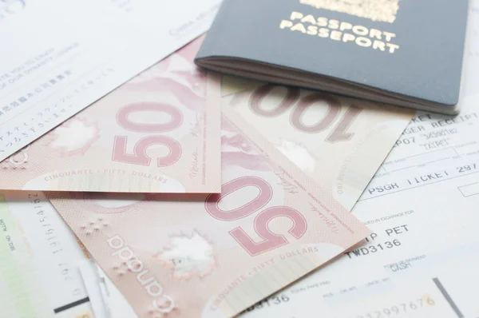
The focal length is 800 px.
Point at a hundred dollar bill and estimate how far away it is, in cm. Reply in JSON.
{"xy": [321, 131], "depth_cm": 27.7}
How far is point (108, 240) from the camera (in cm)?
24.7
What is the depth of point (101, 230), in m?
0.25
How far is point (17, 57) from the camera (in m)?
0.29
